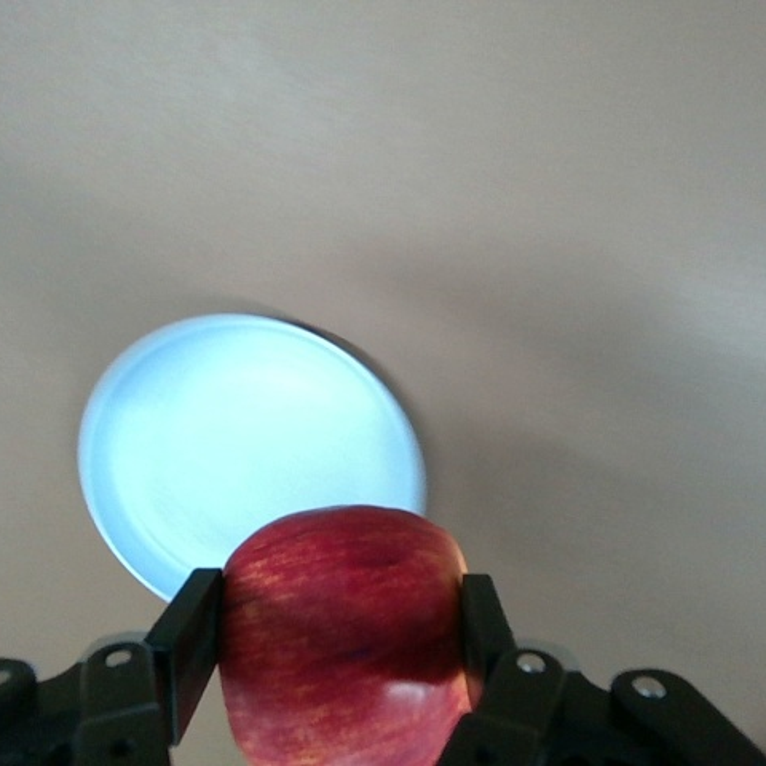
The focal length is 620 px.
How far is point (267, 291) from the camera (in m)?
0.354
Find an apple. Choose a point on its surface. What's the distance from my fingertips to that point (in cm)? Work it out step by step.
Where the fingertips would meet: at (340, 624), depth ≈ 16.4 cm
Apple: at (340, 653), depth ≈ 12.8 cm
Ahead = object depth - fingertip depth = 12.8 - 16.4 = -3.6 cm
Right of the fingertips ≈ 0.2 cm
Down from the fingertips ≈ -0.8 cm
Straight-line distance = √(ahead² + right² + down²) = √((-3.6)² + 0.2² + (-0.8)²) = 3.7 cm
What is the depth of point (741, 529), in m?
0.384
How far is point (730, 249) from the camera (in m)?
0.338
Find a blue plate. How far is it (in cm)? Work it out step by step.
Pixel: (227, 423)
Edges: (83, 491), (387, 388)
Apparent span = √((387 - 83)² + (491 - 388)²) = 321 px
Physical span ≈ 19.1 cm
Depth = focal length × physical span / apparent span = 620 × 19.1 / 321 = 36.9 cm
